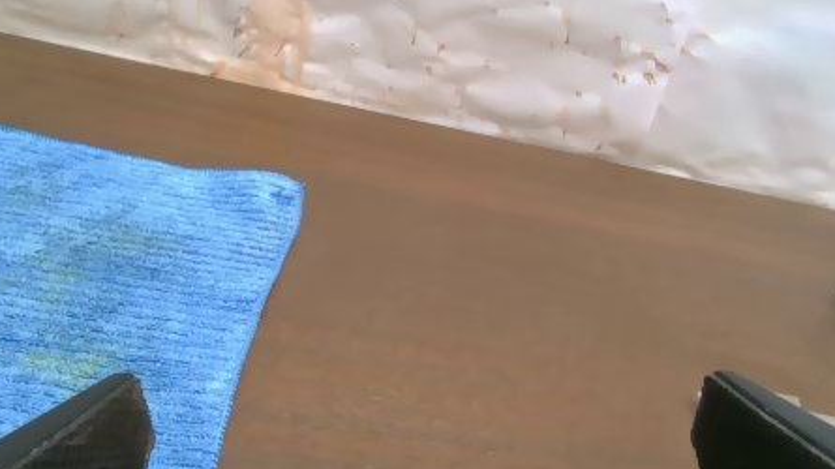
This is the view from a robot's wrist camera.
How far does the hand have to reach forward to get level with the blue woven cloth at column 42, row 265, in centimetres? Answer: 19.5 cm
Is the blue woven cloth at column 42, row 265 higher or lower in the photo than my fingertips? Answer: Higher
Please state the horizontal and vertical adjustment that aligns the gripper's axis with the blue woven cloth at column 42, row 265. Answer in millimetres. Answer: Left: 215 mm, down: 114 mm
